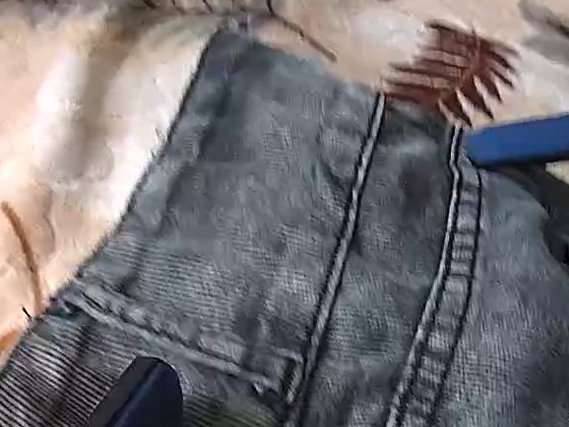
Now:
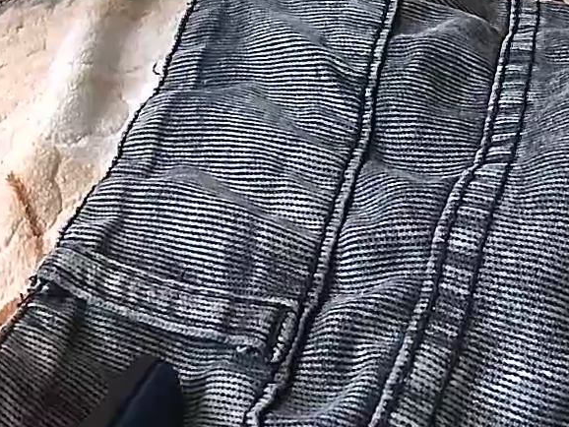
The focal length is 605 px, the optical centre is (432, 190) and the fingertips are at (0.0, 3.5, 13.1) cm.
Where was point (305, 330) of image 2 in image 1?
[310, 383]
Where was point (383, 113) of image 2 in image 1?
[365, 214]
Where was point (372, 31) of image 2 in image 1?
[359, 141]
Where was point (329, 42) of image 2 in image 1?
[322, 142]
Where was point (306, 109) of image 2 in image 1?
[301, 199]
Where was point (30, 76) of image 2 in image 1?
[14, 98]
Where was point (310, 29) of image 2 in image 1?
[306, 126]
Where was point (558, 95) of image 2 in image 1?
[506, 228]
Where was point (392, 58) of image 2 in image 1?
[375, 168]
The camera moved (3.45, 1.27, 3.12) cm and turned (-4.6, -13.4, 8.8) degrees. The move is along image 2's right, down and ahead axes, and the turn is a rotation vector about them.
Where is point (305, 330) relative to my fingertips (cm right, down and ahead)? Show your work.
Same point in image 1: (310, 383)
Lens distortion: large, but it mostly cancels out here
Without the rotation = (310, 383) rotated by (4.6, 13.4, -8.8) degrees = (480, 333)
Shift in x = 480 − 305 = 175 px
Pixels from centre = 480 − 432 = 48 px
Depth = (focal length × move right − pixels from centre × move ahead) ÷ shift = (605 × 3.45 − 48 × 3.12) ÷ 175 = (2087.25 − 149.76) ÷ 175 = 1937.49 ÷ 175 = 11.1 cm
Right of the camera = (x − centre x) × depth ÷ focal length = (305 − 432) × 11.1 ÷ 605 = -2.3 cm
Down from the camera = (y − centre y) × depth ÷ focal length = (330 − 190) × 11.1 ÷ 605 = 2.6 cm
Offset = (right, down, depth) − fingertips = (-2.3, 2.6, 11.1) − (0.0, 3.5, 13.1) = (-2.3, -0.9, -2.0) cm
Between the fingers? maybe
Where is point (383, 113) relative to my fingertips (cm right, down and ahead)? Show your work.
Same point in image 1: (365, 214)
Lens distortion: small
Without the rotation = (365, 214) rotated by (4.6, 13.4, -8.8) degrees = (507, 164)
Shift in x = 507 − 383 = 124 px
Pixels from centre = 507 − 432 = 75 px
Depth = (focal length × move right − pixels from centre × move ahead) ÷ shift = (605 × 3.45 − 75 × 3.12) ÷ 124 = (2087.25 − 234) ÷ 124 = 1853.25 ÷ 124 = 14.9 cm
Right of the camera = (x − centre x) × depth ÷ focal length = (383 − 432) × 14.9 ÷ 605 = -1.2 cm
Down from the camera = (y − centre y) × depth ÷ focal length = (113 − 190) × 14.9 ÷ 605 = -1.9 cm
Offset = (right, down, depth) − fingertips = (-1.2, -1.9, 14.9) − (0.0, 3.5, 13.1) = (-1.2, -5.4, 1.8) cm
Between the fingers? no
